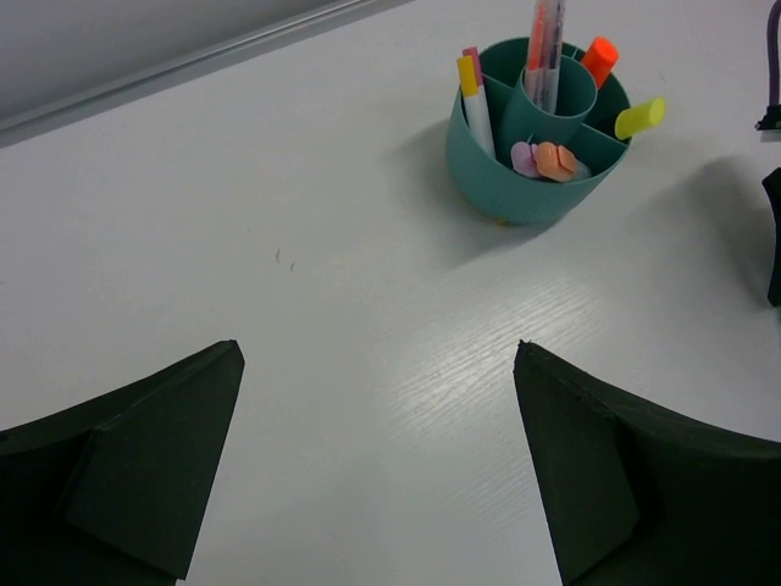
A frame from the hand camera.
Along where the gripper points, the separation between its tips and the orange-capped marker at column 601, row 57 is 295 millimeters.
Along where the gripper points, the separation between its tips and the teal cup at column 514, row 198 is 236 millimeters.
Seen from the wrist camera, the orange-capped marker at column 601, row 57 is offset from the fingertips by 170 millimeters right.
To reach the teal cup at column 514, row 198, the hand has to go right.
